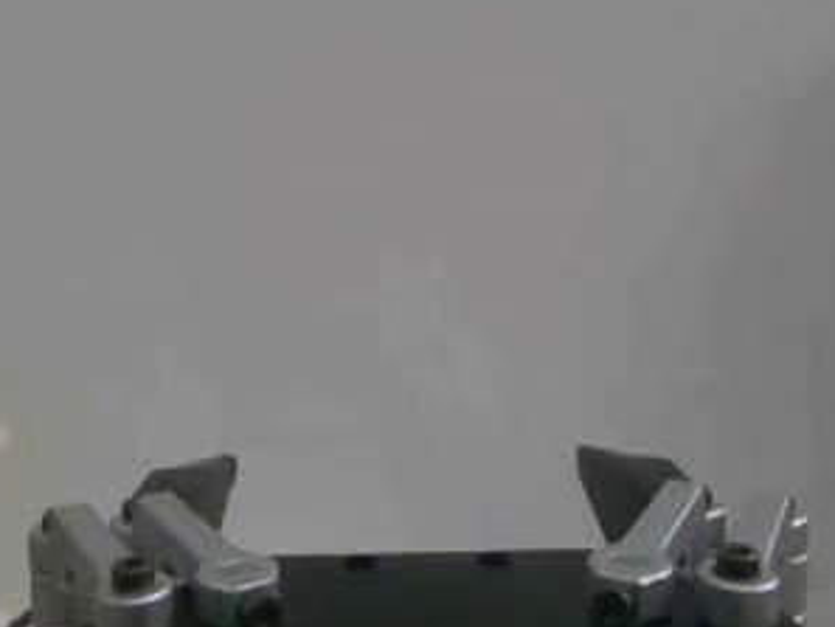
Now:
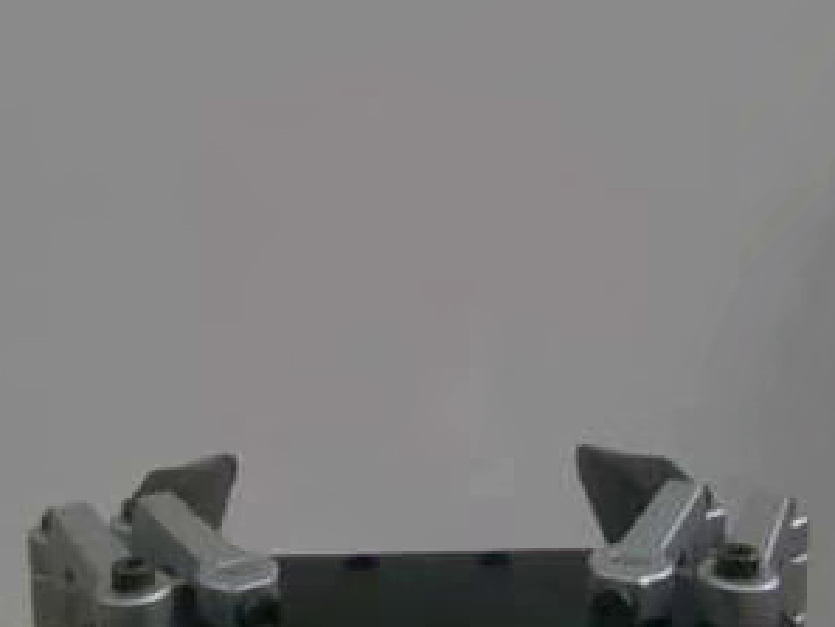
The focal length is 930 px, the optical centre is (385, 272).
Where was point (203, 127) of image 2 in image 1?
[167, 9]
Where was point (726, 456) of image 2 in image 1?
[682, 336]
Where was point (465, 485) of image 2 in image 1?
[427, 363]
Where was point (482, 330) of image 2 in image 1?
[444, 211]
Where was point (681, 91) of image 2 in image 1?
out of view
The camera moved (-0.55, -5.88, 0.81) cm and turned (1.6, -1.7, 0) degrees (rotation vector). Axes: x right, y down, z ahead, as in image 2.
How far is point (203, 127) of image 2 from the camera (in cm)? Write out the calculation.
Same point in image 1: (167, 9)
Lens distortion: small
Without the rotation = (167, 9) rotated by (-1.6, 1.7, 0) degrees = (197, 38)
Shift in y = 38 - 127 = -89 px
Pixels from centre = 38 - 272 = -234 px
Depth = (focal length · move down - pixels from centre · move ahead) / shift = (930 · (-5.88) - (-234) · 0.81) / (-89) = (-5468.4 - (-189.54)) / (-89) = -5278.86 / (-89) = 59.3 cm
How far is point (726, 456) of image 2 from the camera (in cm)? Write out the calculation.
Same point in image 1: (682, 336)
Lens distortion: small
Without the rotation = (682, 336) rotated by (-1.6, 1.7, 0) degrees = (713, 363)
Shift in y = 363 - 456 = -93 px
Pixels from centre = 363 - 272 = 91 px
Depth = (focal length · move down - pixels from centre · move ahead) / shift = (930 · (-5.88) - 91 · 0.81) / (-93) = (-5468.4 - 73.71) / (-93) = -5542.11 / (-93) = 59.6 cm
